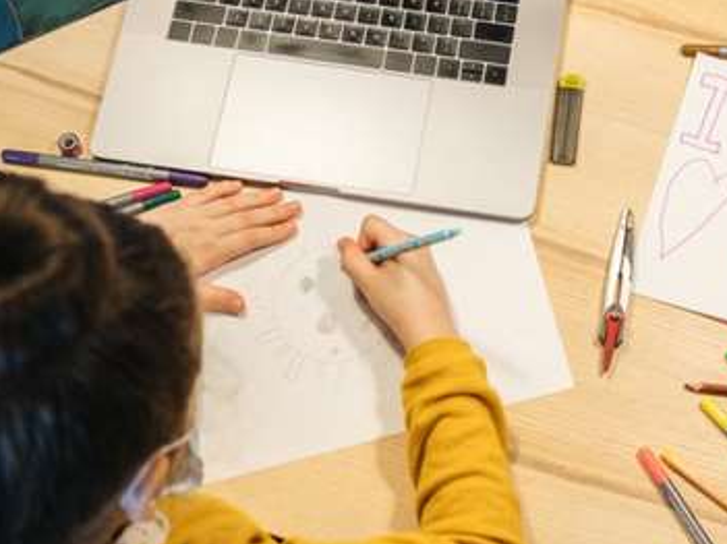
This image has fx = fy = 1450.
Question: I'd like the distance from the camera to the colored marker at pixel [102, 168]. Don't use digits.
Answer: One hundred eleven centimetres.

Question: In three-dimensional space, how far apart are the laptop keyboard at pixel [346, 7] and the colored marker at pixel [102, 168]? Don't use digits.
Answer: Twenty-three centimetres.

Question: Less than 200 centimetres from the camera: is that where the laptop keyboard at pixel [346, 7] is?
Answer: Yes.

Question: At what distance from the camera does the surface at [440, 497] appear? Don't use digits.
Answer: One hundred centimetres.

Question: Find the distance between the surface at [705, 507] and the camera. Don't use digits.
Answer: One hundred five centimetres.

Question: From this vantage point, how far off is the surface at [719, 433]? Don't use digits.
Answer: One hundred seven centimetres.

